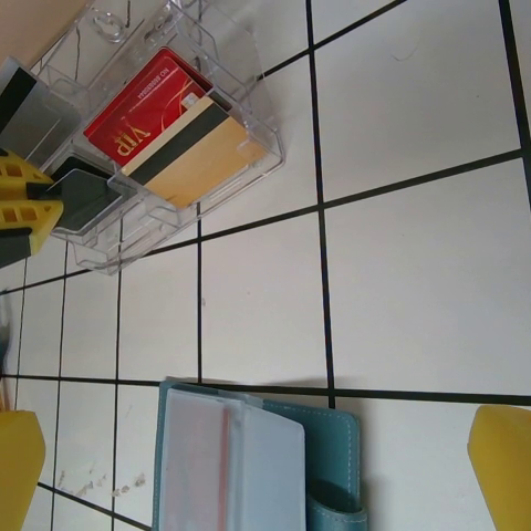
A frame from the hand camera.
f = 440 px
- Determine the physical width of the reddish card at pixel [168, 85]. Answer in a sentence.
- Edge to edge, the reddish card at pixel [168, 85] spans 31 millimetres.
- In this picture, how far from the camera is the reddish card at pixel [168, 85]? Answer in a sentence.
- The estimated depth of the reddish card at pixel [168, 85] from the camera is 245 millimetres.
